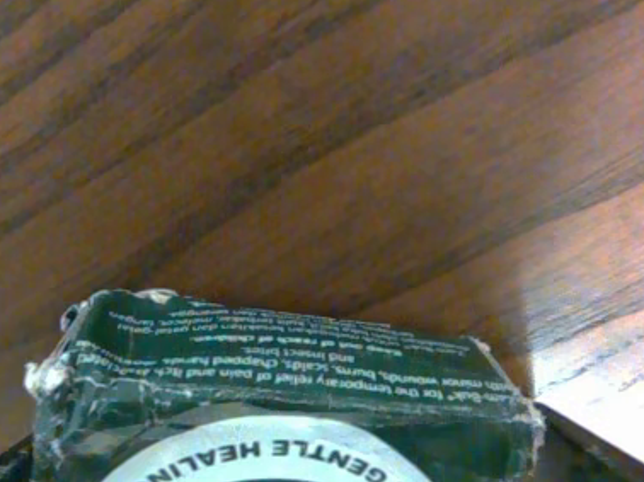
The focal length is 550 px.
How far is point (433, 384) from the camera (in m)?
0.07
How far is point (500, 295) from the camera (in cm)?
9.0
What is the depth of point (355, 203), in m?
0.09
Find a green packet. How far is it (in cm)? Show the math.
Location: (278, 443)
Edges: (34, 431), (540, 431)
Size in pixels = 540 - 34 = 506 px
True size: about 6.4 cm
Depth = focal length * true size / size in pixels = 550 * 6.4 / 506 = 7.0 cm
